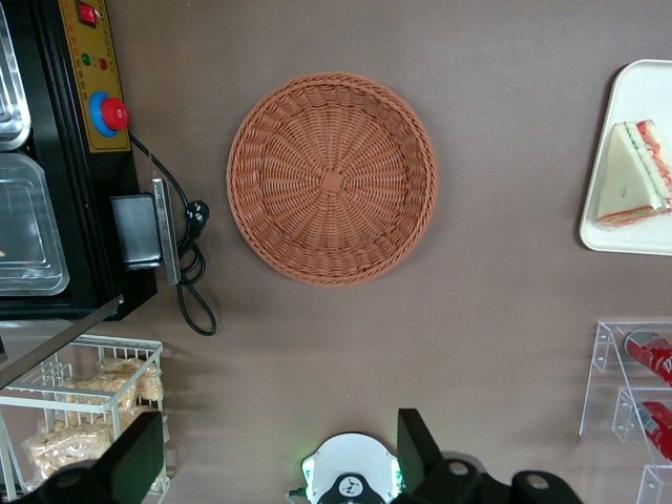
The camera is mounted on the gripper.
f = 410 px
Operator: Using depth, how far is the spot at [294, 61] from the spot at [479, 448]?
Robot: Estimated: 70.5 cm.
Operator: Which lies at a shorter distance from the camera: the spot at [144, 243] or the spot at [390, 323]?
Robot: The spot at [144, 243], by the look of it.
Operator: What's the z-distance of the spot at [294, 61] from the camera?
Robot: That's 56.7 cm.
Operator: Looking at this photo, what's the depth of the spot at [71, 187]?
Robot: That's 48.1 cm.
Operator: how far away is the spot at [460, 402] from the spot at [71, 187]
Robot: About 65.9 cm, straight-line.
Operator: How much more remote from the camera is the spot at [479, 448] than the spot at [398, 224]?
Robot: by 11.8 cm
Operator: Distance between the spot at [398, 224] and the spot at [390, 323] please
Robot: 17.1 cm
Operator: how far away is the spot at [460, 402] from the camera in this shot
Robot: Depth: 69.7 cm.
